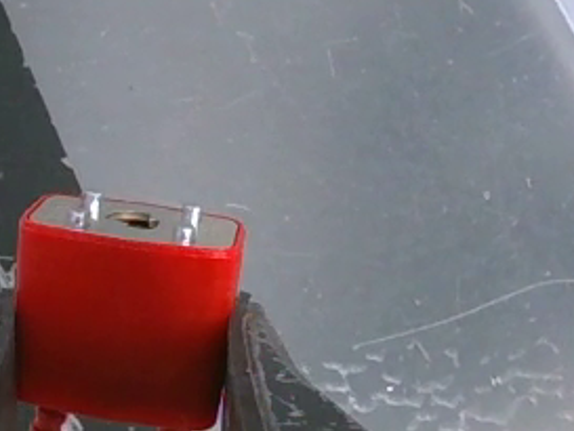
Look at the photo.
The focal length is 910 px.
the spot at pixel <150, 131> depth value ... 47.2 centimeters.
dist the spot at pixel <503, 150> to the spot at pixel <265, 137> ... 16.5 centimeters.
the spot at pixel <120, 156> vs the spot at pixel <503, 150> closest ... The spot at pixel <120, 156>.
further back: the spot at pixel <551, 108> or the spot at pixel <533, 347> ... The spot at pixel <551, 108>.
